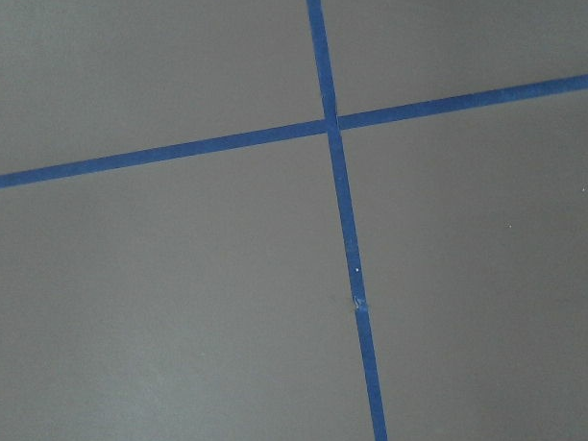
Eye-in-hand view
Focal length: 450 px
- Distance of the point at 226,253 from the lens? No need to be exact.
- Maybe 13 inches.
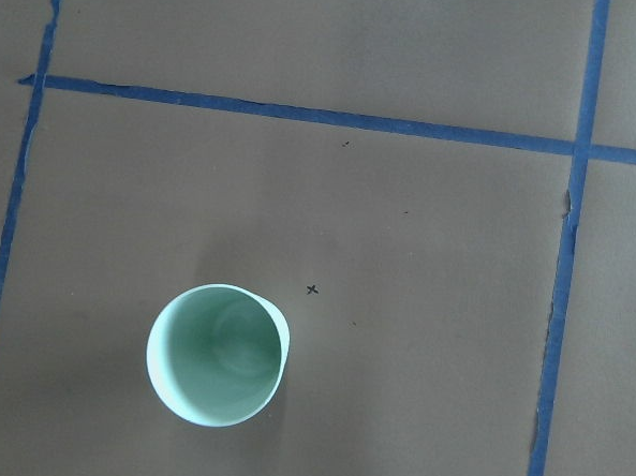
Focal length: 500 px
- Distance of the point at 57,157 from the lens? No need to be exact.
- Maybe 15 inches.
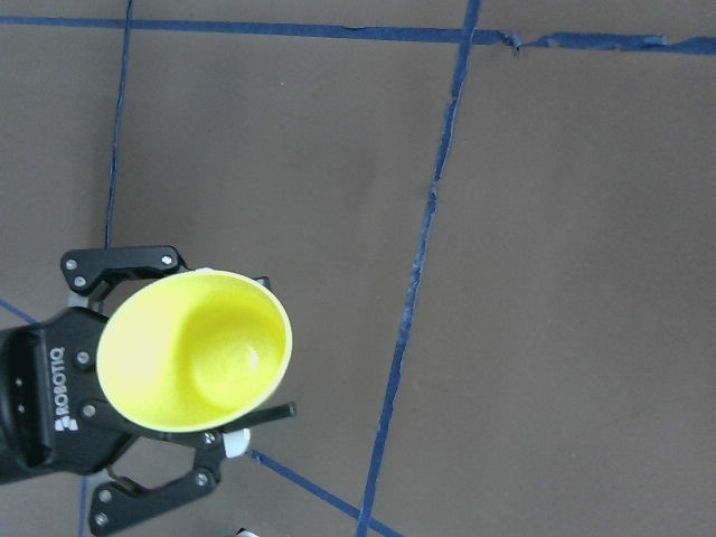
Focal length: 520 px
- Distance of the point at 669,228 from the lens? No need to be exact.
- Maybe 12 inches.
